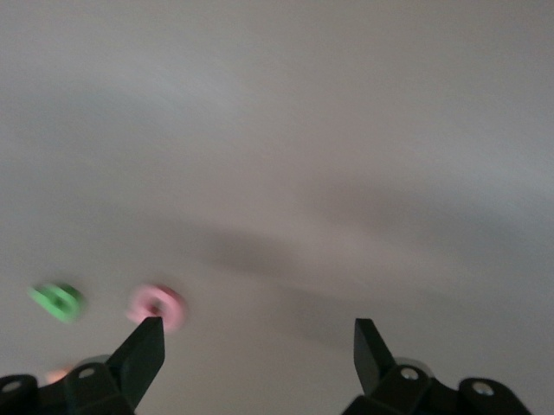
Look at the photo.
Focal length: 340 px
Does the green letter measure wider than 4 centimetres across?
No.
What is the longest measurement of the green letter?
close to 3.8 centimetres
